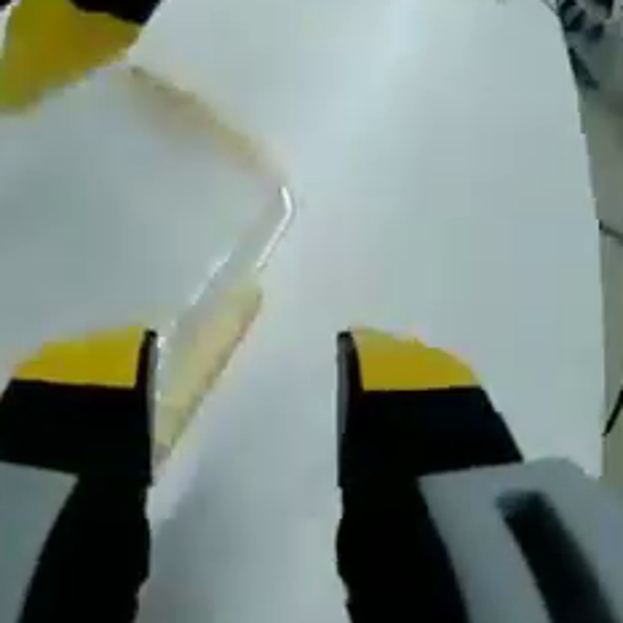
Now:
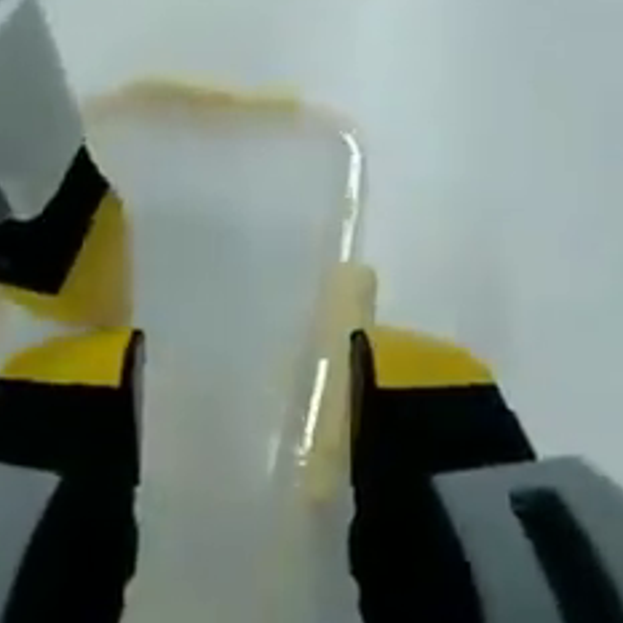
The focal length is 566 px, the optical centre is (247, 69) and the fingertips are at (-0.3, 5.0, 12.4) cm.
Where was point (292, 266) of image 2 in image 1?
[192, 261]
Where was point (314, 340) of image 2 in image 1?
[188, 334]
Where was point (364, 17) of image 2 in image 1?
[331, 125]
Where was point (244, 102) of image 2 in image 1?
[218, 124]
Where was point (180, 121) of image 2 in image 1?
[149, 111]
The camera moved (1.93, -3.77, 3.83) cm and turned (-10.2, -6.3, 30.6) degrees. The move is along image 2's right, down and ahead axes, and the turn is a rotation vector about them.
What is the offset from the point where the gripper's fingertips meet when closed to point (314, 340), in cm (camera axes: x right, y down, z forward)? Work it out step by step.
Match in image 1: (188, 334)
Lens distortion: large, but it mostly cancels out here
With the camera's turn undone = (188, 334) rotated by (10.2, 6.3, -30.6) degrees = (359, 203)
Disparity in y = 203 − 340 = -137 px
Pixels from centre = 203 − 69 = 134 px
Depth = (focal length × move down − pixels from centre × move ahead) / disparity = (566 × (-3.77) − 134 × 3.83) / (-137) = (-2133.82 − 513.22) / (-137) = -2647.04 / (-137) = 19.3 cm
Right of the camera ≈ 2.5 cm
Down from the camera ≈ 10.1 cm
From the fingertips = (right, down, depth) − fingertips = (2.5, 10.1, 19.3) − (-0.3, 5.0, 12.4) = (2.8, 5.1, 6.9) cm
Would the fingertips close on that exact spot? no
